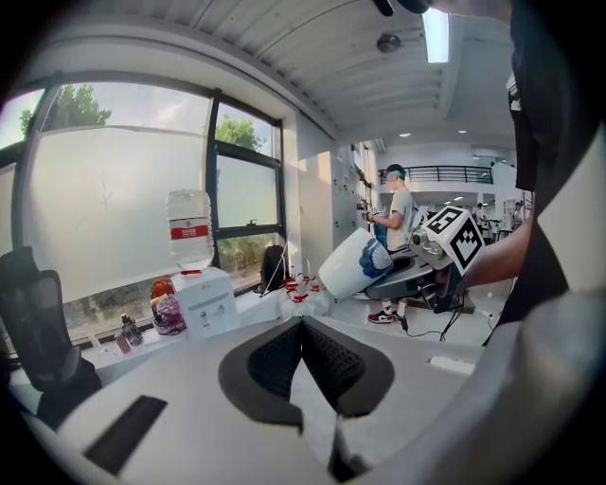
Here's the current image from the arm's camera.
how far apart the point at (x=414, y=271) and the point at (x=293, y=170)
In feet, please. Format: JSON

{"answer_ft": 5.8}

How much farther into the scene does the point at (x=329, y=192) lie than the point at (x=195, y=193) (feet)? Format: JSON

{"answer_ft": 2.5}

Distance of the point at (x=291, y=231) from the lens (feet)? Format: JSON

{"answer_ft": 5.9}

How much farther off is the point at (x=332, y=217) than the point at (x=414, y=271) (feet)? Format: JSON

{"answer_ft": 4.1}

